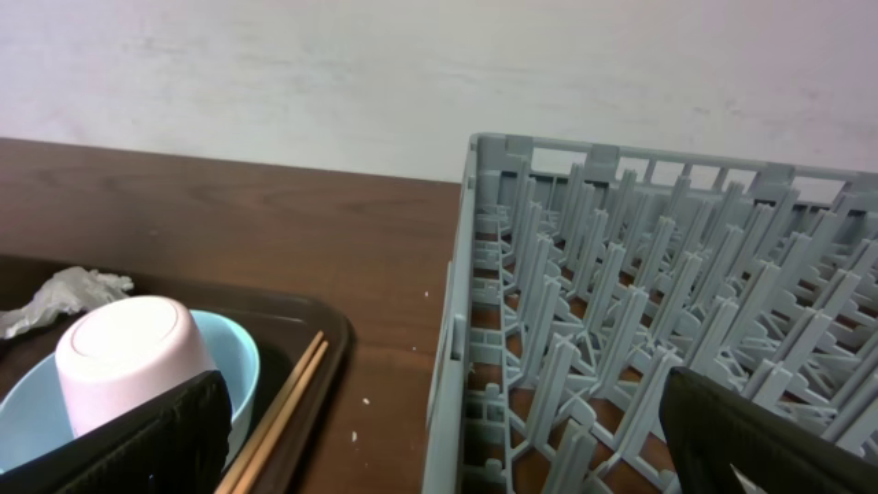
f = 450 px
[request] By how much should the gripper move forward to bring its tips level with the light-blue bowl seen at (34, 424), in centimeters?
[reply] 8.9 cm ahead.
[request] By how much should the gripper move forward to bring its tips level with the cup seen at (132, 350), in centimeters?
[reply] 9.3 cm ahead.
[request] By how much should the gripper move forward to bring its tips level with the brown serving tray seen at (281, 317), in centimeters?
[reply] 23.0 cm ahead.
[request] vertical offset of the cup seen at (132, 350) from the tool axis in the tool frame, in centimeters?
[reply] The TCP, moving up or down in the gripper's own frame to center on the cup seen at (132, 350), needs to go 5.8 cm down.
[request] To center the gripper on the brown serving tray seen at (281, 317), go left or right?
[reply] That's left.
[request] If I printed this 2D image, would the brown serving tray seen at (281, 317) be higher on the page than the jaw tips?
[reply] Yes.
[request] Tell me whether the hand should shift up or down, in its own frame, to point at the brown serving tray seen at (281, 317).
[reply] Move the gripper down.
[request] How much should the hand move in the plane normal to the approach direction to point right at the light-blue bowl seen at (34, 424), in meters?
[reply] Go 0.199 m to the left and 0.101 m down.
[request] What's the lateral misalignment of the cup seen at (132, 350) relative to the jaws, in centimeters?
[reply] Something like 14.0 cm to the left.
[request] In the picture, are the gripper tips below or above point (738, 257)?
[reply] In the picture, the gripper tips are below point (738, 257).
